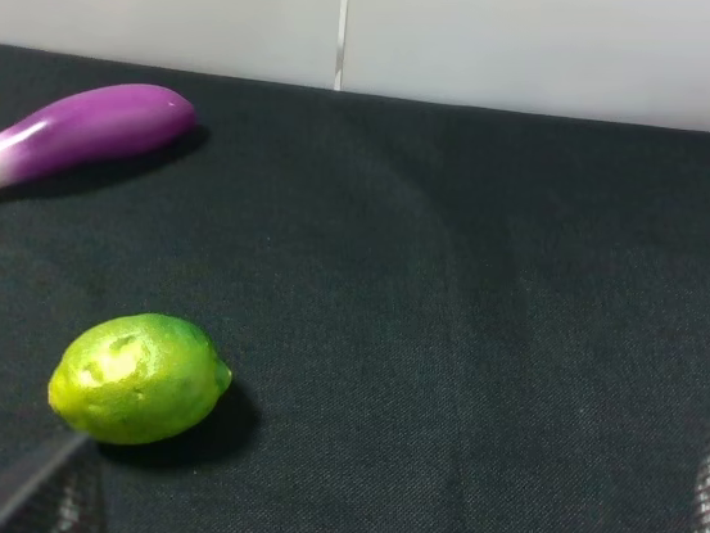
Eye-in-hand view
### Camera distance of the lime? Round it.
13 inches.

### what is distance between pixel (108,307) and pixel (471,355)
Round it.
8 inches.

### Depth of pixel (221,248) minus depth of pixel (37,384)? Round it.
3 inches.

